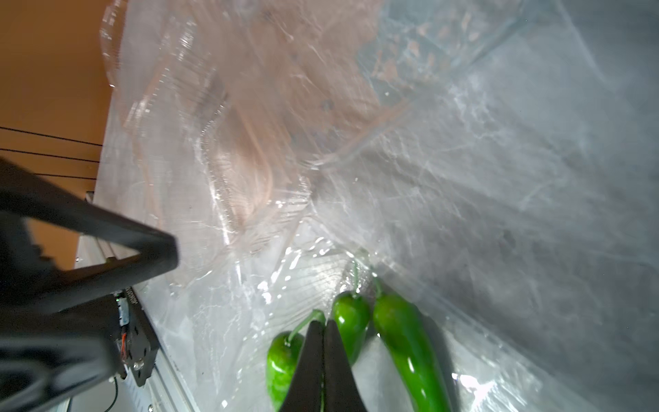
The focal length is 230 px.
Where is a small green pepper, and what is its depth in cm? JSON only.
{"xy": [396, 316], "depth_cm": 11.7}
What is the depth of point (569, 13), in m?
0.099
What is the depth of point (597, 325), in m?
0.092
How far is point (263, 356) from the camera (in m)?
0.192
